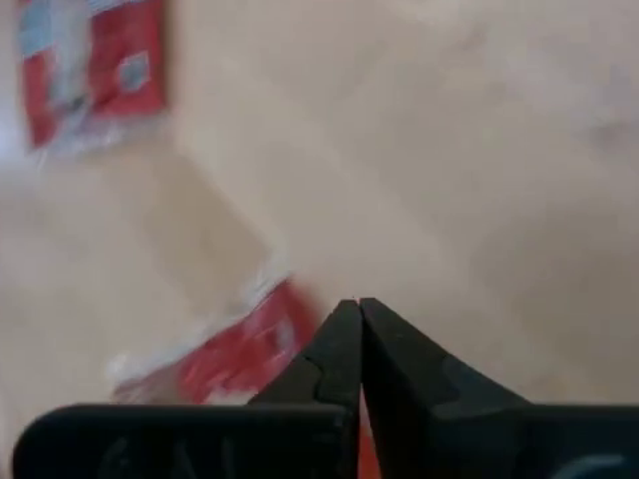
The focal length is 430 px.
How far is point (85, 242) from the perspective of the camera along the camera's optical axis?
0.216 metres

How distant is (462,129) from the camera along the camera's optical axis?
0.439 ft

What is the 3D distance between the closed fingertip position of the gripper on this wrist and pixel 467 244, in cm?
4.6

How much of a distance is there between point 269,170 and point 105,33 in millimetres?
111

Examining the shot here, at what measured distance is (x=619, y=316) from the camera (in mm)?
113

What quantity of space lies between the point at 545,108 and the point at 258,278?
11.1cm

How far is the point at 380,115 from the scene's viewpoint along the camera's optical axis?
14.7cm

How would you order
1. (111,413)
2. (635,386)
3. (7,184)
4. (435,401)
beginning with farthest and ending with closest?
(7,184)
(635,386)
(435,401)
(111,413)

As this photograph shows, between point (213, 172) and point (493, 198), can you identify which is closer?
point (493, 198)

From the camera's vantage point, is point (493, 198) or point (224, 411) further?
point (493, 198)

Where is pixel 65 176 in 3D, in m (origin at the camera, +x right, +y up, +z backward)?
(-0.135, 0.034, -0.226)

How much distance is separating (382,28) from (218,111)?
0.241 feet

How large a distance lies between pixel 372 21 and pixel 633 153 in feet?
0.297

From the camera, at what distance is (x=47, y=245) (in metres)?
0.231

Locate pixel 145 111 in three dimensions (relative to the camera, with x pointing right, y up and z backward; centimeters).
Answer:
(-7.7, 5.7, -19.1)

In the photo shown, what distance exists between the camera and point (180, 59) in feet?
0.626

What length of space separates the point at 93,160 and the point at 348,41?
0.466 ft

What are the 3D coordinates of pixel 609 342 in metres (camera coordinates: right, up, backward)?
(0.076, -0.027, -0.114)

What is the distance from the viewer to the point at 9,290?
0.809 ft

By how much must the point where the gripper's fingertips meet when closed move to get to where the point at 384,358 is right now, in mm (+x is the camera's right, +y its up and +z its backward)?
(3, -2, 32)

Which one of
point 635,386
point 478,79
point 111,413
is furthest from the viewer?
point 478,79

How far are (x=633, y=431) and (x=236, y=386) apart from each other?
14.1 cm

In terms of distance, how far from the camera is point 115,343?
202 millimetres

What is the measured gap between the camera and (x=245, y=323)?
161mm

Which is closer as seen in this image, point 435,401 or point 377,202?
point 435,401

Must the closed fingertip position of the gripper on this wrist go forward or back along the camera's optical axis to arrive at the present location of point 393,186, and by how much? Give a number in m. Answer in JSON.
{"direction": "forward", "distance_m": 0.034}

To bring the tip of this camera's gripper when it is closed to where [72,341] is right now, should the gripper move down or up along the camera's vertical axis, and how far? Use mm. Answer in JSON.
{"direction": "down", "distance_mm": 33}
